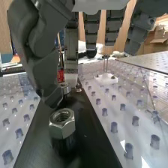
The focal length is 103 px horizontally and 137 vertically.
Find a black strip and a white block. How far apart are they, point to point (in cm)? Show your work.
Black strip: at (89, 144), depth ≈ 7.8 cm
White block: at (106, 79), depth ≈ 20.4 cm
Difference in the image plane ≈ 5.7 cm
Depth difference = 20.4 - 7.8 = 12.6 cm
Straight-line distance = √(difference in the image plane² + depth difference²) = √(5.7² + 12.6²) = 13.8 cm
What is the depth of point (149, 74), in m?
0.223
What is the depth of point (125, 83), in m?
0.195
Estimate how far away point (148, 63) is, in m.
0.319
